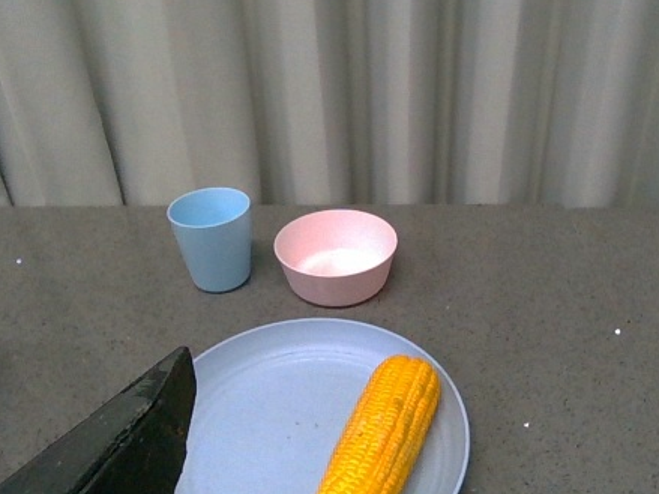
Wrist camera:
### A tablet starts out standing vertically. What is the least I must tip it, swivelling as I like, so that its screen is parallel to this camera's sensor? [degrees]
32

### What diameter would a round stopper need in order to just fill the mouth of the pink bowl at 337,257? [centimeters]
11.4

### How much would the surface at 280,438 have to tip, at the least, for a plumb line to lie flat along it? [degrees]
88

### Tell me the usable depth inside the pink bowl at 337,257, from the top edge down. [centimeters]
4.0

